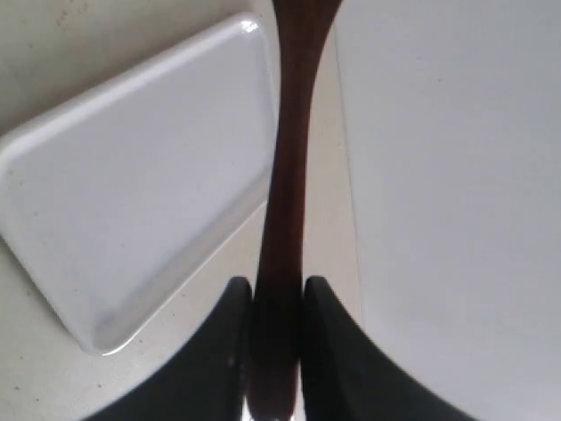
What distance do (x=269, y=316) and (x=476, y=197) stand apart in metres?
0.52

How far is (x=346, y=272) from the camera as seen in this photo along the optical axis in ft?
2.57

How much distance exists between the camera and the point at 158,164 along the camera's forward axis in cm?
34.1

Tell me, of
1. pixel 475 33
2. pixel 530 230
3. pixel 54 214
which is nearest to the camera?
pixel 54 214

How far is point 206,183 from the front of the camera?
0.40 meters

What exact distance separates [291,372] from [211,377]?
0.04m

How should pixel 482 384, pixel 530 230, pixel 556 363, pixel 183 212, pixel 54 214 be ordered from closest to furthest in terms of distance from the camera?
1. pixel 54 214
2. pixel 183 212
3. pixel 530 230
4. pixel 556 363
5. pixel 482 384

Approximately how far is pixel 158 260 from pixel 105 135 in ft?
0.40

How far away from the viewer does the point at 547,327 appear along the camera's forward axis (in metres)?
0.64

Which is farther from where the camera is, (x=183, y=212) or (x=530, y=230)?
(x=530, y=230)

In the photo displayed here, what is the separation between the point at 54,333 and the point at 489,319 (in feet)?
2.06

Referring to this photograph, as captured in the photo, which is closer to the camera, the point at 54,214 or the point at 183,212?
the point at 54,214

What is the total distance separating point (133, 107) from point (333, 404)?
28.1 cm

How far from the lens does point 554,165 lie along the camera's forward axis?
46.5 centimetres

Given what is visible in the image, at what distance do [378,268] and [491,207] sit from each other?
0.907 ft

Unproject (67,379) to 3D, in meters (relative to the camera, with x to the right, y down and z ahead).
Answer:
(-0.156, 0.124, 0.330)

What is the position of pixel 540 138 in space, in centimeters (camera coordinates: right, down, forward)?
(26.8, -7.4, 45.4)

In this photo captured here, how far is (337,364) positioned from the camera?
0.254ft

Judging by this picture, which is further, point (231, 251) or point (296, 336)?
point (231, 251)

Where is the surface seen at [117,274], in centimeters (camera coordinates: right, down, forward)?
(-12.5, 4.9, 34.1)

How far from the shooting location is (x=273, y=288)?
0.11 m

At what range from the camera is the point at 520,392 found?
2.591ft

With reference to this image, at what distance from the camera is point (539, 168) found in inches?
18.79
